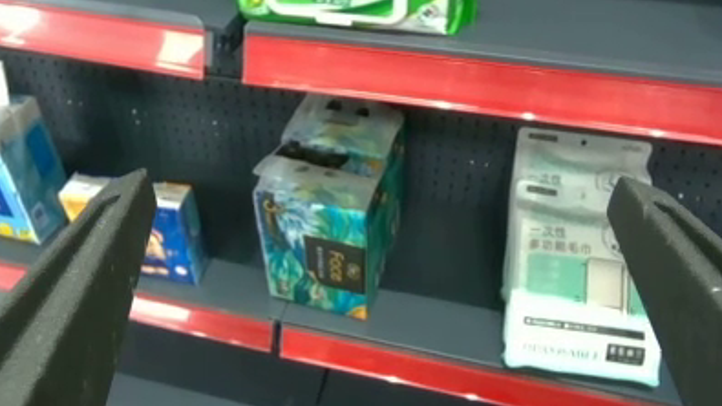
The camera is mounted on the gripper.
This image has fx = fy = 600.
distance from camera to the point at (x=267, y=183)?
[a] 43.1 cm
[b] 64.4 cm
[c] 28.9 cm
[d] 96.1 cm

[b]

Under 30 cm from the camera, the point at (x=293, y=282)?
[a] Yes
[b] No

[b]

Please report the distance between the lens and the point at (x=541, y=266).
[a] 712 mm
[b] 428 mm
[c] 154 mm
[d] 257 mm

[a]

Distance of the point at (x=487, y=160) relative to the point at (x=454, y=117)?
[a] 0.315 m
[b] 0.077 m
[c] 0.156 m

[b]

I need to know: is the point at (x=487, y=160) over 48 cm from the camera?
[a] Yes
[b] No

[a]

